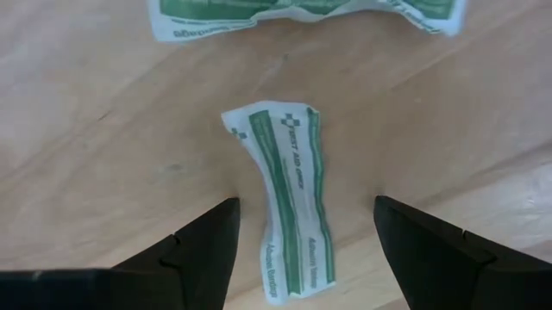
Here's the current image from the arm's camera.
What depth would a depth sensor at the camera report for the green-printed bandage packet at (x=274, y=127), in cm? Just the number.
9.4
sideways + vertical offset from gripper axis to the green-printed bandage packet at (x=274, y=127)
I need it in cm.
left 1.1, then up 3.3
